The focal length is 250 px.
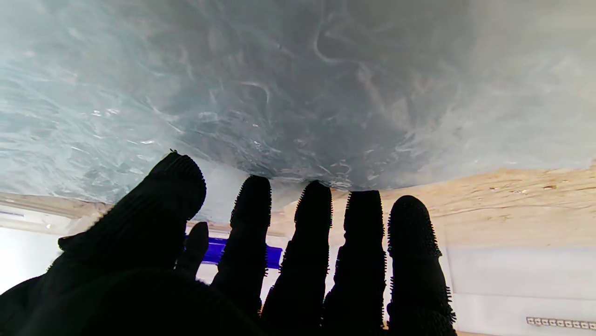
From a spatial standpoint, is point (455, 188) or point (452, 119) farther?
point (455, 188)

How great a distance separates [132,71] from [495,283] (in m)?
0.46

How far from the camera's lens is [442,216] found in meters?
0.22

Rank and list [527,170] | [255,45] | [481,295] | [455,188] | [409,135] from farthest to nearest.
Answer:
1. [481,295]
2. [455,188]
3. [527,170]
4. [409,135]
5. [255,45]

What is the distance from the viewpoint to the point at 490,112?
0.257ft

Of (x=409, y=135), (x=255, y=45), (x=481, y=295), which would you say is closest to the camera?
(x=255, y=45)

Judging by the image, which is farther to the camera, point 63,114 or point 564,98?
point 63,114

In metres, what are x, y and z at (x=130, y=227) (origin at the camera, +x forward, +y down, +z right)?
(0.060, 0.012, -0.038)

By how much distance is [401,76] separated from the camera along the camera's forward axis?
69 millimetres

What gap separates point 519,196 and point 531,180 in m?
0.03

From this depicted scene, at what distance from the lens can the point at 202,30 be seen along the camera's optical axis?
6.2cm

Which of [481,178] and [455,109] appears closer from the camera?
[455,109]

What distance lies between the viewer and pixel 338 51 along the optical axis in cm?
6.4

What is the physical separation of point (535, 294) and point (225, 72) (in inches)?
17.78

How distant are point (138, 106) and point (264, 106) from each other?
4.7 centimetres

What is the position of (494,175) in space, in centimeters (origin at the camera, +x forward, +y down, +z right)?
(13.3, -0.1, 10.7)

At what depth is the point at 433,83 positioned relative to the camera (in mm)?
70

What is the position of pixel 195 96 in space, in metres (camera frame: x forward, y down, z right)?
(0.085, -0.027, -0.032)

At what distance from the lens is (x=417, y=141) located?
0.09 m

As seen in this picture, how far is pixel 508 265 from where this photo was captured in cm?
34.4

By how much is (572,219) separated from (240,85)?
0.888 ft

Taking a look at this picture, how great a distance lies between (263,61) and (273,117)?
24 millimetres

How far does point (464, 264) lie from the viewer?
1.224 feet
